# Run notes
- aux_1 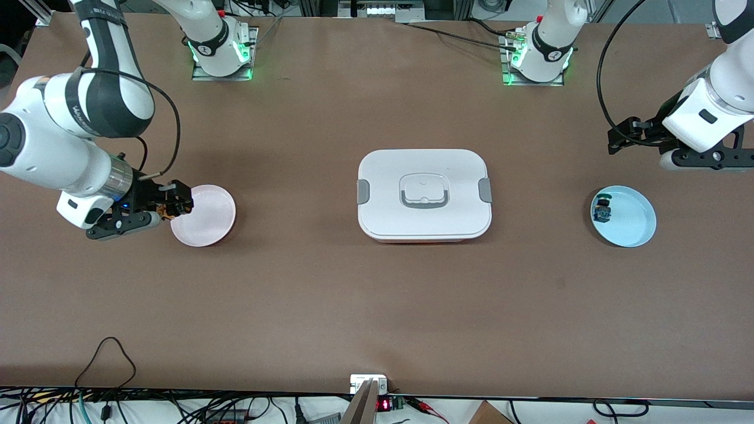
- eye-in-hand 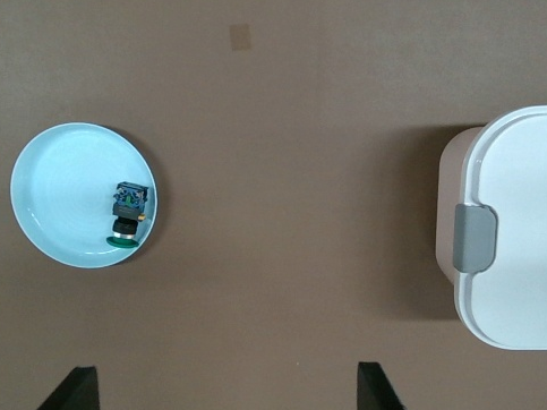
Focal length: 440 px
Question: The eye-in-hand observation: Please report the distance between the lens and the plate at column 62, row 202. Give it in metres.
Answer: The camera is separated from the plate at column 62, row 202 by 0.562 meters.

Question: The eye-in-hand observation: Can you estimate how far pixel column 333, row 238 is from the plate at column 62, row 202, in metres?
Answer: The distance separating the plate at column 62, row 202 and pixel column 333, row 238 is roughly 0.356 meters.

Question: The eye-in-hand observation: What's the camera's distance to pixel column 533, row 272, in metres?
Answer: The camera sees pixel column 533, row 272 at a depth of 0.420 meters.

